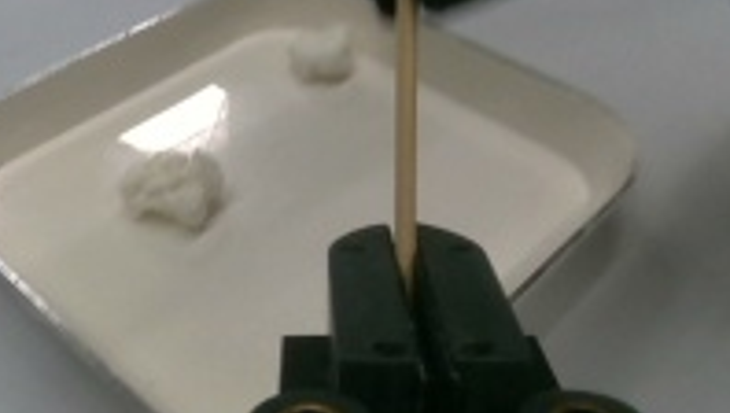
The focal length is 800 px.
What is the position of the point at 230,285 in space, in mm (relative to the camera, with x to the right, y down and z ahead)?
(-34, 20, 198)

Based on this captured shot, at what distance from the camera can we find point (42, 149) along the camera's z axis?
0.23 metres

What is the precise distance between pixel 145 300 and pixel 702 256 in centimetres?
14.4

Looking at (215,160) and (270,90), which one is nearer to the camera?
(215,160)

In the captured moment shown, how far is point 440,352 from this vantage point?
0.262 feet

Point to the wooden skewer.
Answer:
[403,119]

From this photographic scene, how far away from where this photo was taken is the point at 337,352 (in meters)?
0.08

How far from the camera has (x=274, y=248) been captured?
20.8 cm

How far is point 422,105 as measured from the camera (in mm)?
255

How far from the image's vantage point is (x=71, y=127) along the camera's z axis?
24.0 centimetres

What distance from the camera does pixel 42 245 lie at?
206 millimetres

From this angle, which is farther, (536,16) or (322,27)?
(536,16)

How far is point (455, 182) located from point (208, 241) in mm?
72

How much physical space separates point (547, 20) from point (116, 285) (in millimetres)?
187

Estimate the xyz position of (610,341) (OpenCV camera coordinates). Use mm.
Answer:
(58, 32, 193)

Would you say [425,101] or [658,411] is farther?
[425,101]

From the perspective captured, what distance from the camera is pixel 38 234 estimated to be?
209mm

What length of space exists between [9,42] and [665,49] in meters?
0.23
